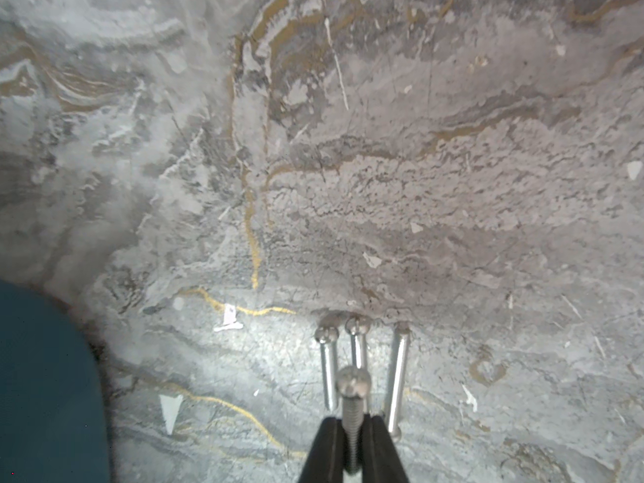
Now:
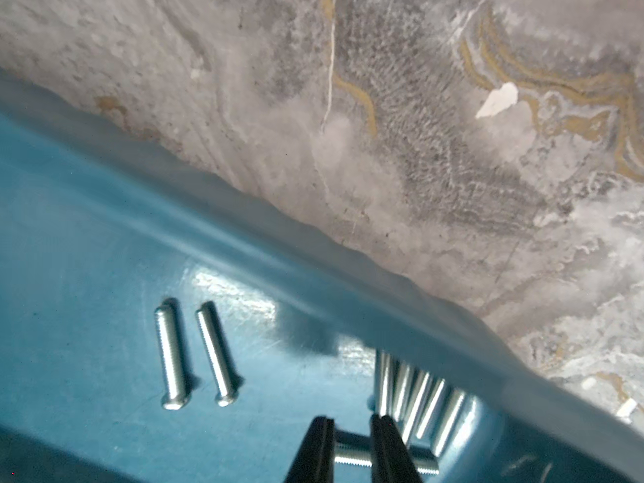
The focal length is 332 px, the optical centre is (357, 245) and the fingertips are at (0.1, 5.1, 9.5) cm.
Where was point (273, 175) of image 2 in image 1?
out of view
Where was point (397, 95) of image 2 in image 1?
out of view
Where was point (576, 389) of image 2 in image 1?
[171, 313]
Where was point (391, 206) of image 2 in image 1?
out of view
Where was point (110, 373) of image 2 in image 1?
out of view
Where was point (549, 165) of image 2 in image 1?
[12, 130]
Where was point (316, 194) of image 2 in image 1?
out of view
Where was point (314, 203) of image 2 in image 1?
out of view
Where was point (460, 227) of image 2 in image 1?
out of view
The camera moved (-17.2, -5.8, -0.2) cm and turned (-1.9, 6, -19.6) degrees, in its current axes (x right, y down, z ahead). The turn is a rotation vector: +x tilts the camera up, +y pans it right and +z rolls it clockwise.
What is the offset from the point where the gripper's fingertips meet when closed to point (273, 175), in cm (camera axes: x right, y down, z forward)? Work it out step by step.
Same point in image 1: out of view, so can't triangulate
Depth by eye ≈ 10.5 cm
Right of the camera = (x - centre x) * depth / focal length = (273 - 357) * 10.5 / 332 = -2.7 cm
Down from the camera = (y - centre y) * depth / focal length = (175 - 245) * 10.5 / 332 = -2.2 cm
From the fingertips = (right, down, depth) - fingertips = (-2.7, -2.2, 10.5) - (0.1, 5.1, 9.5) = (-2.8, -7.3, 1.0) cm
Would the fingertips close on that exact spot? no
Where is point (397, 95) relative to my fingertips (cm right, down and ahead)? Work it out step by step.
Same point in image 1: out of view, so can't triangulate
Depth by eye ≈ 9.8 cm
Right of the camera ≈ 1.2 cm
Down from the camera ≈ -4.2 cm
From the fingertips = (right, down, depth) - fingertips = (1.2, -4.2, 9.8) - (0.1, 5.1, 9.5) = (1.1, -9.3, 0.3) cm
Would the fingertips close on that exact spot? no
